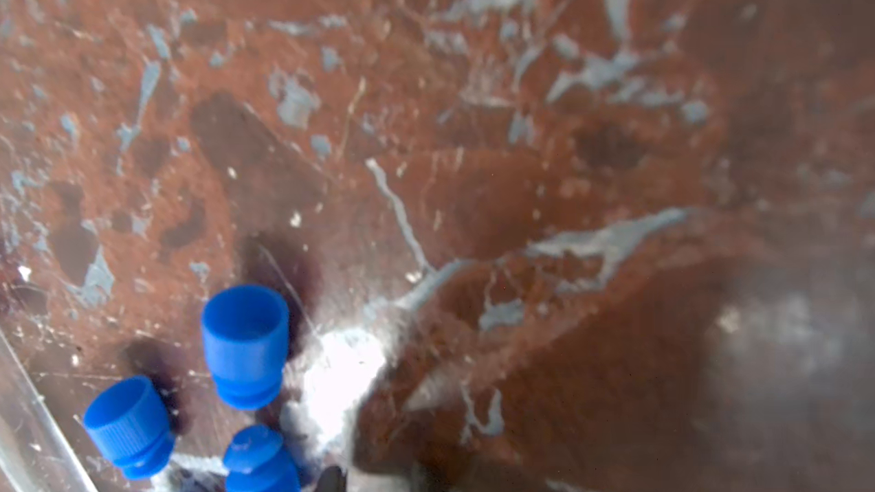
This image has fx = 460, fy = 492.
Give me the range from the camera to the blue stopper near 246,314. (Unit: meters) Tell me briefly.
The depth of the blue stopper near 246,314 is 0.09 meters.
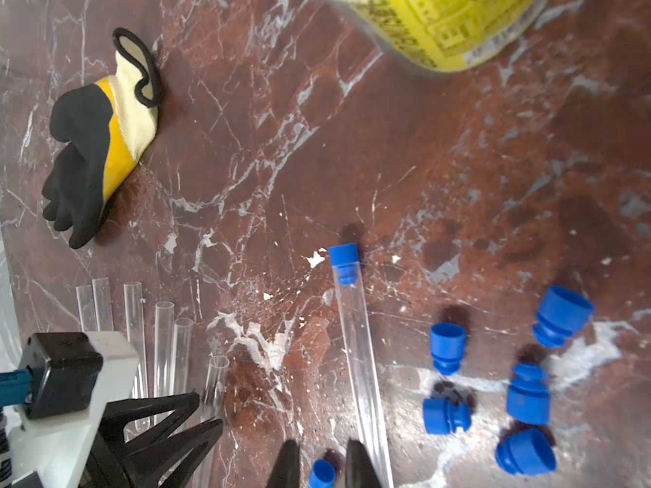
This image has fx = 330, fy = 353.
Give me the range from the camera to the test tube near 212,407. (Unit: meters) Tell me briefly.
The depth of the test tube near 212,407 is 0.28 meters.
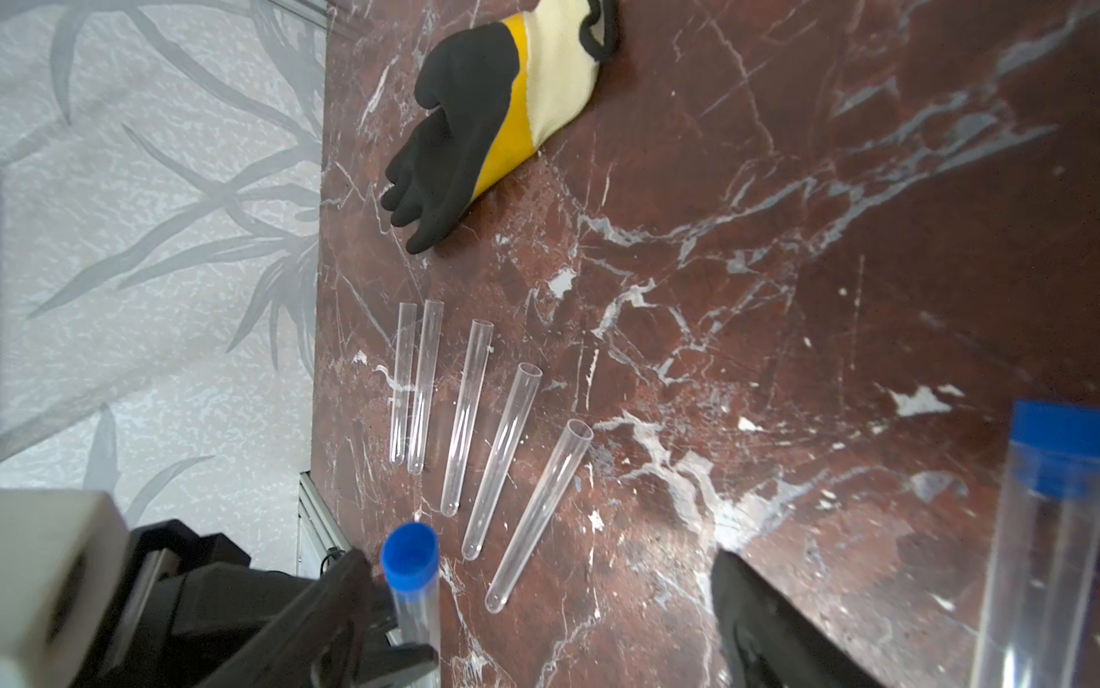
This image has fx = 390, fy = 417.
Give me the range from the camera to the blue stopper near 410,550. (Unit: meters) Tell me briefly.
The depth of the blue stopper near 410,550 is 0.11 meters.
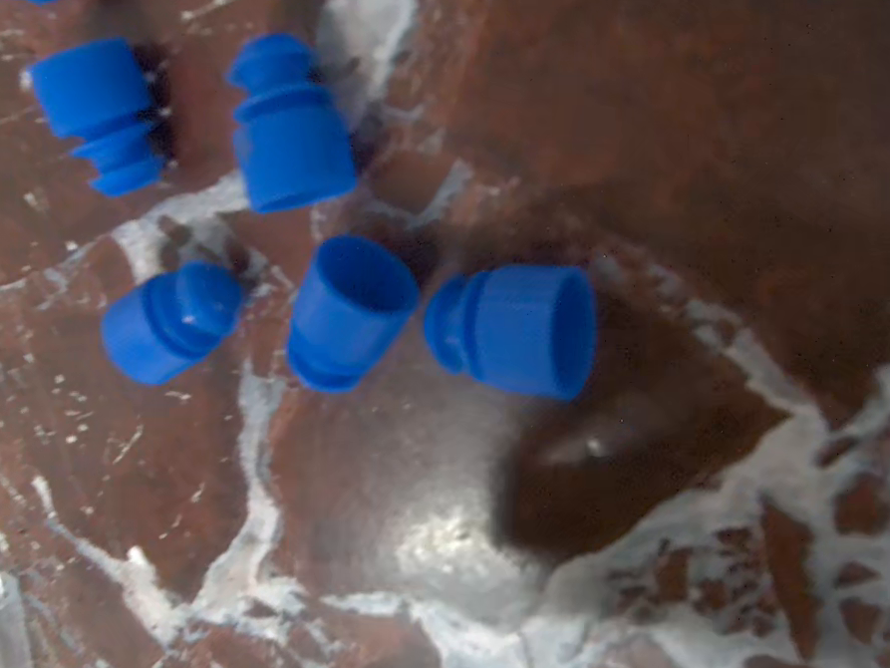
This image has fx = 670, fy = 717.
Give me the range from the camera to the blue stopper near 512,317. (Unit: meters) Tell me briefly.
The depth of the blue stopper near 512,317 is 0.08 meters.
